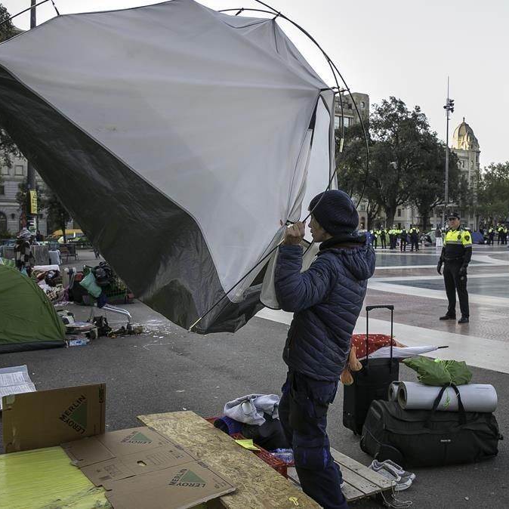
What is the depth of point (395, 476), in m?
3.803
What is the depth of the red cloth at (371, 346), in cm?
470.5
